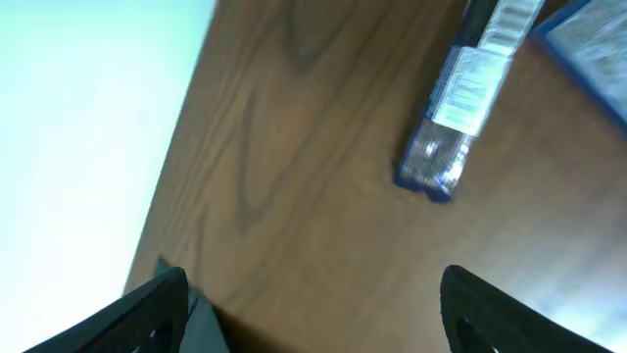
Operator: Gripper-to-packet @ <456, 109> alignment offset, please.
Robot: About 0.076m to the right and 0.033m up.
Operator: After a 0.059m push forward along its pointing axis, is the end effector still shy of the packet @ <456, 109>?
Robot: Yes
